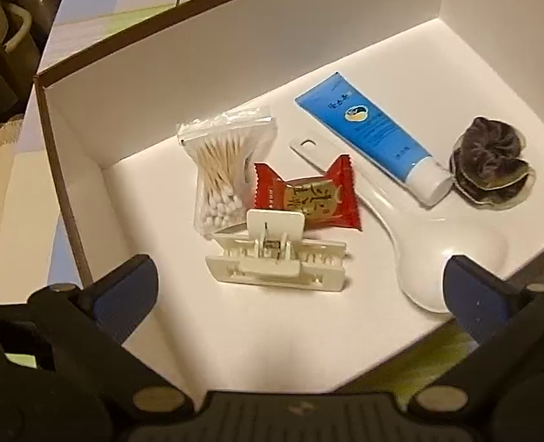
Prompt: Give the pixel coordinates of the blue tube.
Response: (366, 133)

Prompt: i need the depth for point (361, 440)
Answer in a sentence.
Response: The camera is separated from point (361, 440) by 5.7 centimetres.

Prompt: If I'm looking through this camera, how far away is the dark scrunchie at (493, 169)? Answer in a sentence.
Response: In this image, the depth of the dark scrunchie at (493, 169) is roughly 29.9 centimetres.

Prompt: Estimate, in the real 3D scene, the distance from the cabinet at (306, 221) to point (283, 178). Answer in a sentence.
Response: There isn't a cabinet in this view.

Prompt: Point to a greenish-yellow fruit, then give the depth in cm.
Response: I can't spot any greenish-yellow fruit.

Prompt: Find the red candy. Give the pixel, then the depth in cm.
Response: (308, 195), 31.2 centimetres

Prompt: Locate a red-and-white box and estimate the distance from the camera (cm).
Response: The camera can't see the red-and-white box from here.

